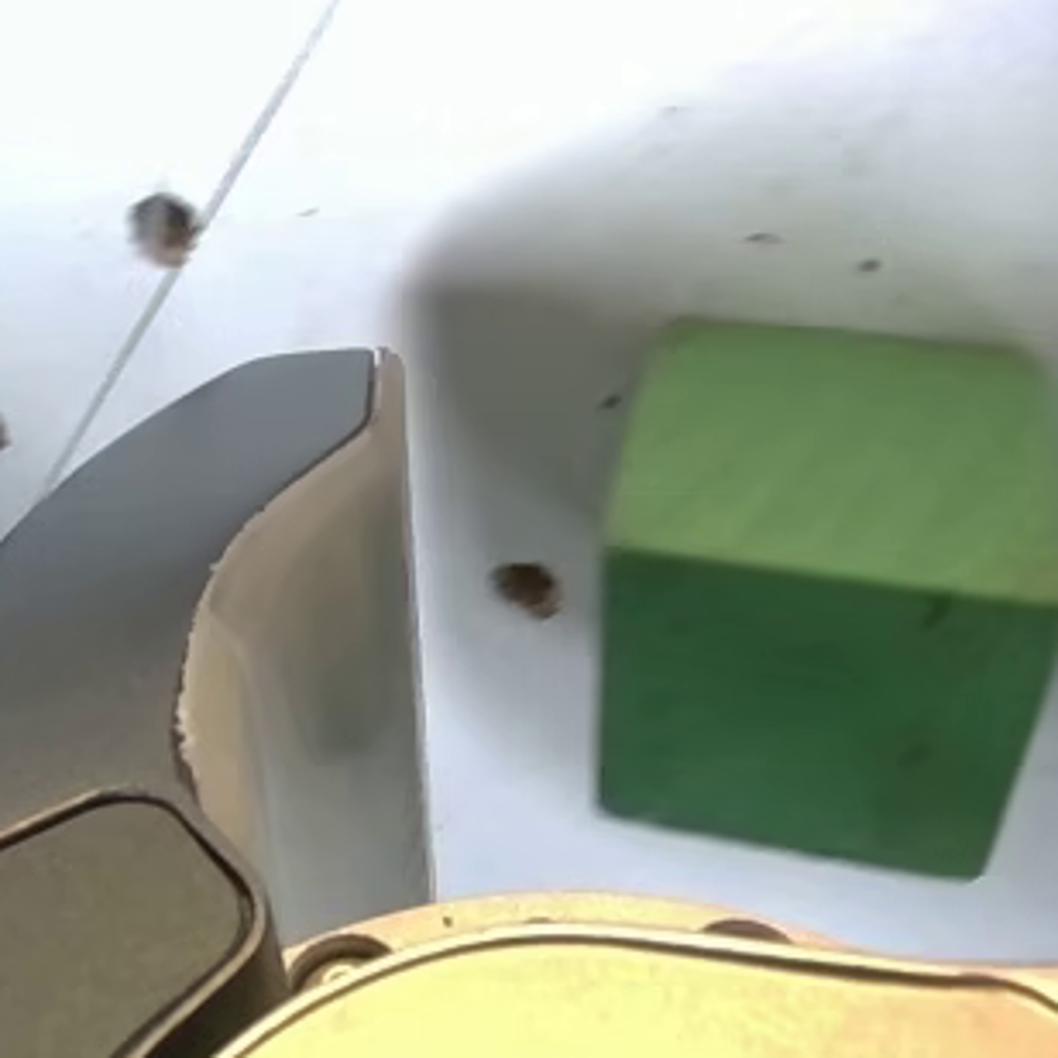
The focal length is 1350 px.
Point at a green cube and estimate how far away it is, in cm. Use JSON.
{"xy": [836, 592], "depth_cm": 11.8}
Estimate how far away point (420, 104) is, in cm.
14.4
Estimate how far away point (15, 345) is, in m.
0.183
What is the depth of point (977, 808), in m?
0.129
